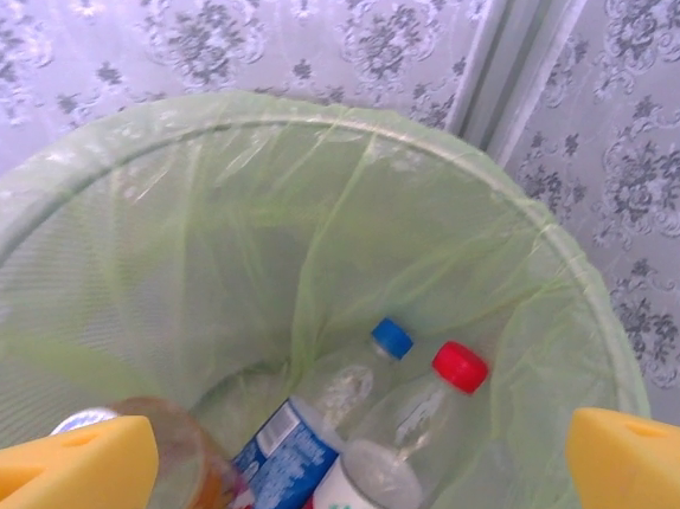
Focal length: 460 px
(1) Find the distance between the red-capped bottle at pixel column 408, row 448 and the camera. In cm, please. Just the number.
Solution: 29.5
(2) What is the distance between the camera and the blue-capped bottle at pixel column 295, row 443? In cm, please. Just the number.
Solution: 32.3
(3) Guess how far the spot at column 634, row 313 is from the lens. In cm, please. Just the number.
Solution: 26.0
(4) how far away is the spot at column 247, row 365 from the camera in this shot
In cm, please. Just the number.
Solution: 42.5
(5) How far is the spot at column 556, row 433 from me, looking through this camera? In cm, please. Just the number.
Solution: 18.6
